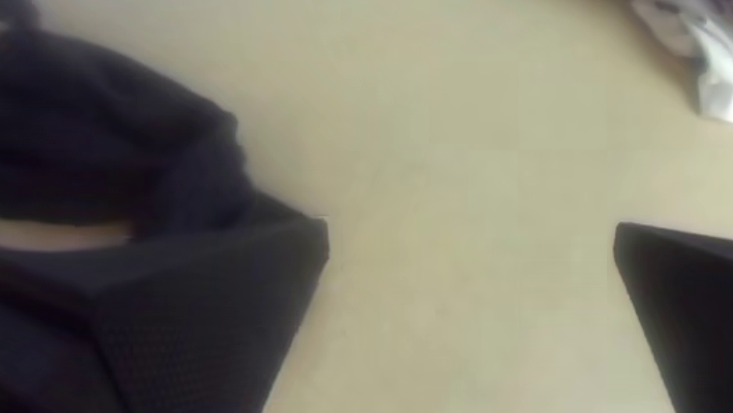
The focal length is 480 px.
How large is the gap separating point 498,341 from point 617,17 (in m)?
0.267

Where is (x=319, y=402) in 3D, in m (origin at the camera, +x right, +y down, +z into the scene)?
(-0.023, 0.083, 0.190)

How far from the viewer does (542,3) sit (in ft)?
1.075

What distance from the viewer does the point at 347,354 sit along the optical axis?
20.1cm

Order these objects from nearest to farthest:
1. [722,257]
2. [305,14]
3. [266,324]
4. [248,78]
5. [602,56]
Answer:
[722,257], [266,324], [602,56], [248,78], [305,14]

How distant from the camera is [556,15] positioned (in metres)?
0.314

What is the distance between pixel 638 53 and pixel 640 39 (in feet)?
0.060

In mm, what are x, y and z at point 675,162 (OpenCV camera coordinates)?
(167, -18, 221)

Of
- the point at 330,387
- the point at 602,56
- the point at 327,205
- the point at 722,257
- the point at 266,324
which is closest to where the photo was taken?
the point at 722,257

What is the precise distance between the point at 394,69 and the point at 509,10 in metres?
0.109

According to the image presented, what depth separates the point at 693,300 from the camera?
6.8 centimetres

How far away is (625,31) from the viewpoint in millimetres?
293

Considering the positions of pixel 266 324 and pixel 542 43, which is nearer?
pixel 266 324

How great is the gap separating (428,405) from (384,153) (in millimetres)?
138

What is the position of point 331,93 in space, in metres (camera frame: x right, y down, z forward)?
(-0.023, -0.071, 0.300)

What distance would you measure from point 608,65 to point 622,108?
4.3 centimetres

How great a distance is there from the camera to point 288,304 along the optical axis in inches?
3.94

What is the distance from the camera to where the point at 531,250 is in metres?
0.212

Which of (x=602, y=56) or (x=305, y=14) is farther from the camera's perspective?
(x=305, y=14)

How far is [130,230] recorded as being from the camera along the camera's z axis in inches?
9.58

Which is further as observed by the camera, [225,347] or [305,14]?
[305,14]

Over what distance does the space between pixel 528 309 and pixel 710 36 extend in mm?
215

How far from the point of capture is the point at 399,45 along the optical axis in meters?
0.320
